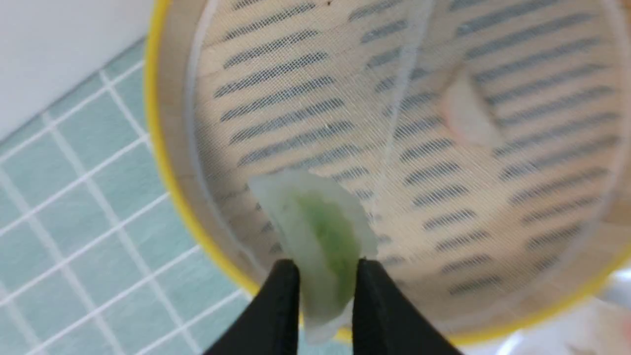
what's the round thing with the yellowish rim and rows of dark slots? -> it looks like a round steamer basket or tray with a slotted bottom.
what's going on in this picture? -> a dark two-fingered gripper is at a pale green dumpling-like item in a round slotted basket, with another pale piece nearby, on a green surface with a white grid pattern.
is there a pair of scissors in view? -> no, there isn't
Given the green dumpling at (320, 222) and the point at (134, 289), return the one farther from the camera. Use a full sentence. -> Looking at the green dumpling at (320, 222) and the point at (134, 289), the one further back is the point at (134, 289).
What distance separates the spot at (296, 98) from the camera? Roughly is fine. Use a full sentence. -> From the viewpoint of this photo, the spot at (296, 98) is 247 millimeters away.
